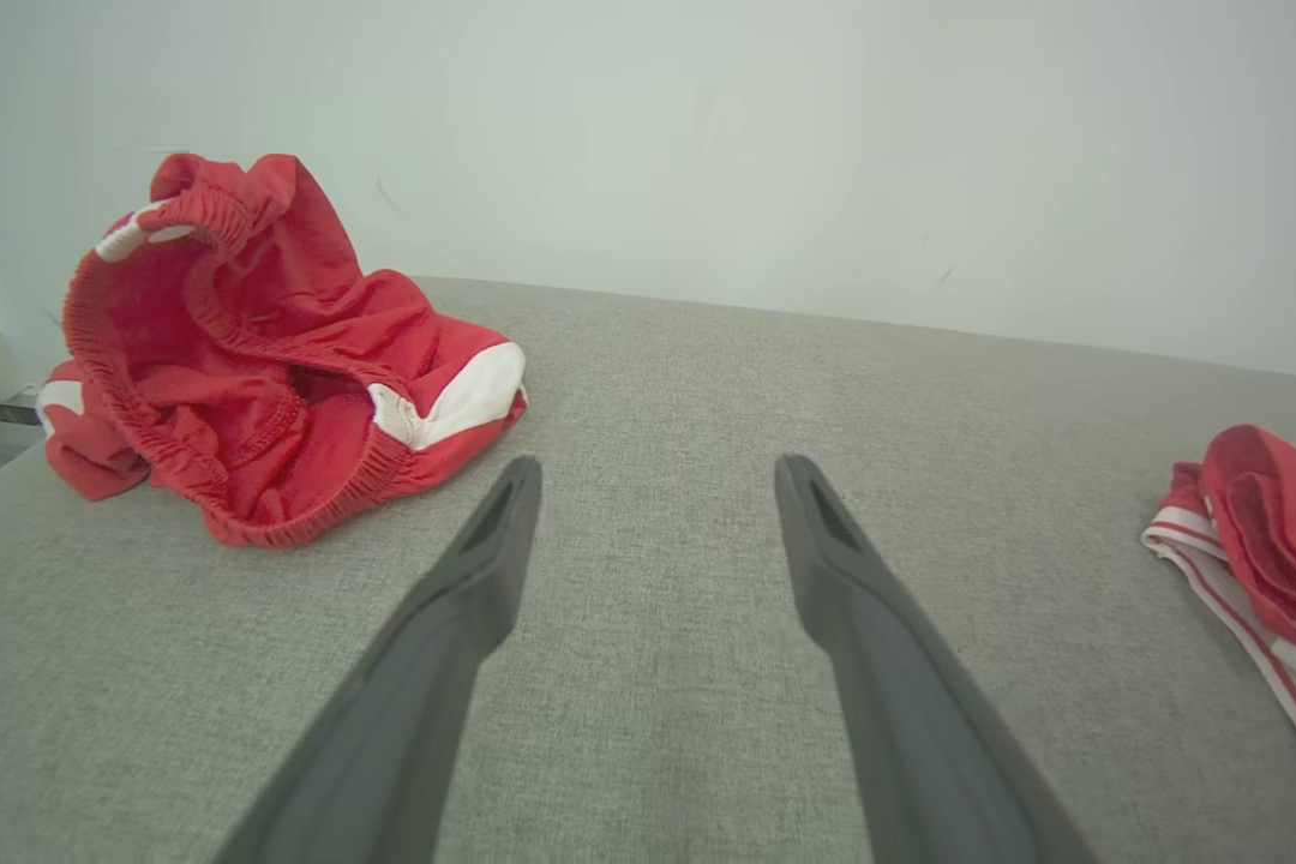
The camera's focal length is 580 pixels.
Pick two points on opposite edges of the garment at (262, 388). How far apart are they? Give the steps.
Real span: about 13.4 cm
Endpoints: (95, 247), (391, 497)
Span in the image = sqrt((391 - 95)^2 + (497 - 247)^2) = 387 px
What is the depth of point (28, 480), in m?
0.26
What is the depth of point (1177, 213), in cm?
54.9
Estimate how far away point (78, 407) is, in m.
0.25
